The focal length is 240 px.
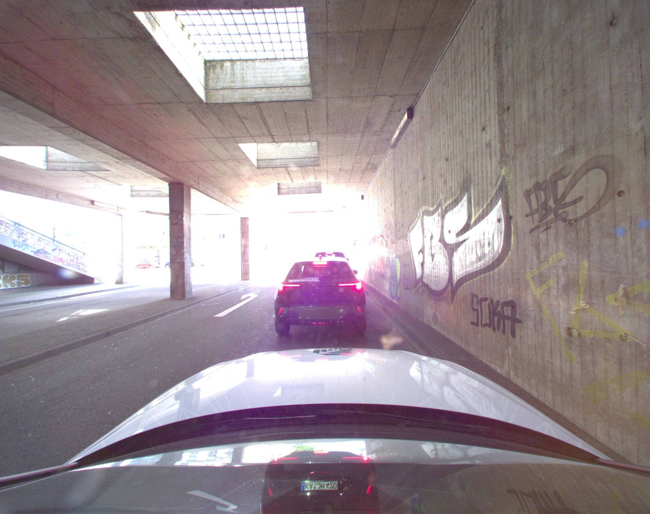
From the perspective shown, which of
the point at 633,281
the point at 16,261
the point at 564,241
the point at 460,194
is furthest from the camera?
the point at 16,261

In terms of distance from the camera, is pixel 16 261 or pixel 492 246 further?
pixel 16 261

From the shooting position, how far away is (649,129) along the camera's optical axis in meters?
1.54

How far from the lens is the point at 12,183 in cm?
1023

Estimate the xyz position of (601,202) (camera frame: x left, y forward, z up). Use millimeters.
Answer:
(-2036, 1818, 394)

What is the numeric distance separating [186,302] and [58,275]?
547 inches

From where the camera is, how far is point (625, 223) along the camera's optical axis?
168 centimetres

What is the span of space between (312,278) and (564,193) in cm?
345

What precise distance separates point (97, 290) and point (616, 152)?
60.5 feet

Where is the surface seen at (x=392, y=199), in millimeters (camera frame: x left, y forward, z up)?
(-1990, 7688, 1742)

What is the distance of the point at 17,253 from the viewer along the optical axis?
12.2 metres

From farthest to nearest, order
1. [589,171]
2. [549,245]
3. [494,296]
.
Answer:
[494,296]
[549,245]
[589,171]

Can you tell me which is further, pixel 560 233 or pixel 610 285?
pixel 560 233

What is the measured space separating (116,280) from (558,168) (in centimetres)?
2072

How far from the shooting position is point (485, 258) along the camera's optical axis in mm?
3168

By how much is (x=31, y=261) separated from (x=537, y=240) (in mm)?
20761

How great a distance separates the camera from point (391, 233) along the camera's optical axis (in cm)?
778

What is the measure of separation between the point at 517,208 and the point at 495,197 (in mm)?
348

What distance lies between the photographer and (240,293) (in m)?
10.3

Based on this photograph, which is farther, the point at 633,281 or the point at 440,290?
the point at 440,290

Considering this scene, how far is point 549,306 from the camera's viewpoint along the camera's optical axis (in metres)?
2.26

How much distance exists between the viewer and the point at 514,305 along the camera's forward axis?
269 centimetres

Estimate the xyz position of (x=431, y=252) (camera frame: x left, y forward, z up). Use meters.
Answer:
(-2.01, 4.81, 0.06)
